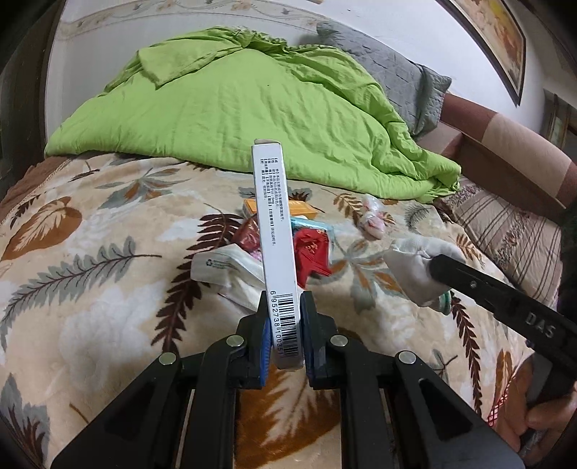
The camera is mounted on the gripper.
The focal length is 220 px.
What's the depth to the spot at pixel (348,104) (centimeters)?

approx. 59.8 cm

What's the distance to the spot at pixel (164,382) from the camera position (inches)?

approx. 2.1 in

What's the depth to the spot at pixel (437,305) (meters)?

approx. 0.148 m

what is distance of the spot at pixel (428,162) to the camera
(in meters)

approx. 0.576 m

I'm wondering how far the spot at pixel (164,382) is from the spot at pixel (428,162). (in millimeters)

approx. 778 mm

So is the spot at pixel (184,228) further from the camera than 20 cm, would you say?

yep

